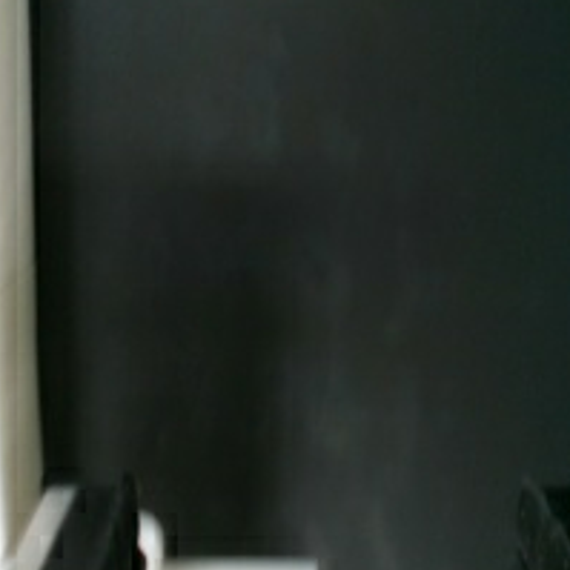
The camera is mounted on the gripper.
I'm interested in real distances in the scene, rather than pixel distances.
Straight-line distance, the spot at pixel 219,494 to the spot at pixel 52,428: 7 centimeters.
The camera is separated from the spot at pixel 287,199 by 18 centimeters.
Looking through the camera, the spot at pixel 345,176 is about 18 centimeters away.
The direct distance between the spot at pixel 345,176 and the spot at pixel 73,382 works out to 12 centimeters.
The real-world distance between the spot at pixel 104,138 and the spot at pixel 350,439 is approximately 12 centimeters.
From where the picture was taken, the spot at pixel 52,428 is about 19 centimeters away.
